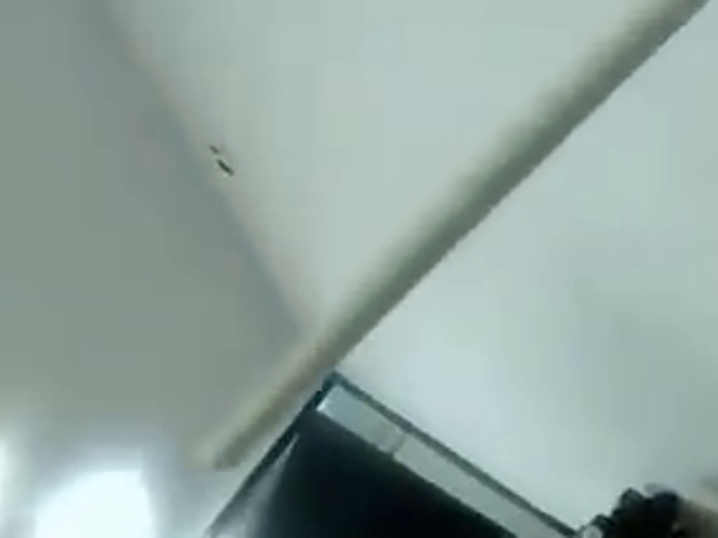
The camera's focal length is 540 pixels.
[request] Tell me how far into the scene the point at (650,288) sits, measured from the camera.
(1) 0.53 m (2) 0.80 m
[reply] (2) 0.80 m
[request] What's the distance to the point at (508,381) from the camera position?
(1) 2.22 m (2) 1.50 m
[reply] (2) 1.50 m
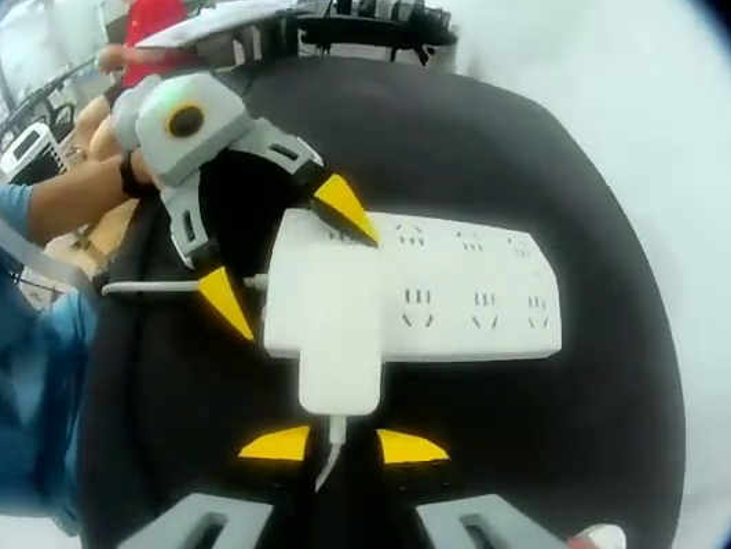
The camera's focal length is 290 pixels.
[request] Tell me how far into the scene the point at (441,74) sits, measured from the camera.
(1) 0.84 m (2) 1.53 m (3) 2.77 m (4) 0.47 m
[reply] (4) 0.47 m
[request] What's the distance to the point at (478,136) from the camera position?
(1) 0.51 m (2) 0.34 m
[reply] (2) 0.34 m
